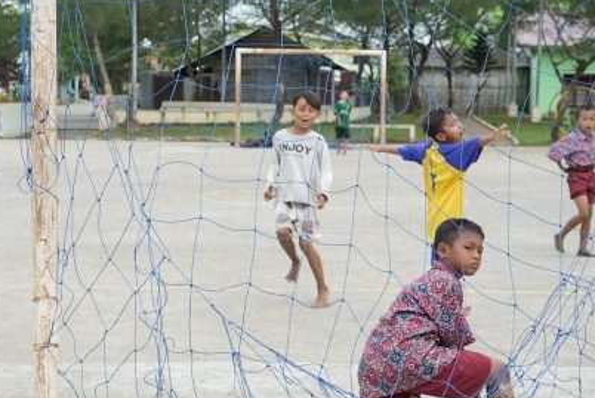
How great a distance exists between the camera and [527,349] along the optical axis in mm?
8203

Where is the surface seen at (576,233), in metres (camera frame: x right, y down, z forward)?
(3.27, 0.40, 15.15)

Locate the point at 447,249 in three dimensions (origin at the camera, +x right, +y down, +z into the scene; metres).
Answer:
(0.65, 0.22, 5.58)

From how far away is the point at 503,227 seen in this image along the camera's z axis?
1564cm

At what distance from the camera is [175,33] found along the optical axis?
45.7 m

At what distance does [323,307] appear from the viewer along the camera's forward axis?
9.59 metres

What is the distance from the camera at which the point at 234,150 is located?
33682 mm

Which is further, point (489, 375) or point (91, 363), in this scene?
point (91, 363)

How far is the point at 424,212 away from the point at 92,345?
378 inches

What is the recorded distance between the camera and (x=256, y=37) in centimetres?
5149

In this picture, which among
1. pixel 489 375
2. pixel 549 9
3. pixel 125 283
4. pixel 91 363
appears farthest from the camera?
pixel 549 9

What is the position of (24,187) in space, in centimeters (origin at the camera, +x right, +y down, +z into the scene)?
(-446, -20, 2068)

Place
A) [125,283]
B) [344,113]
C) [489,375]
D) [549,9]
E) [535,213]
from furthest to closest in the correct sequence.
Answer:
[549,9], [344,113], [535,213], [125,283], [489,375]

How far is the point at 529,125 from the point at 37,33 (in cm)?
4620

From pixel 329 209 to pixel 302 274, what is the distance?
604 centimetres

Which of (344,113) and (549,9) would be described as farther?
(549,9)

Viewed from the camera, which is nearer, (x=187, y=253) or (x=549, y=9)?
(x=187, y=253)

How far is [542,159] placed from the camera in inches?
1248

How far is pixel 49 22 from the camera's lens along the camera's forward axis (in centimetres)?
553

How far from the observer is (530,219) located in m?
16.7

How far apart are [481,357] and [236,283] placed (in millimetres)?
5295

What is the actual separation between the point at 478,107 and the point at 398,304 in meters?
53.4

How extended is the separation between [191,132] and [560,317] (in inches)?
1397
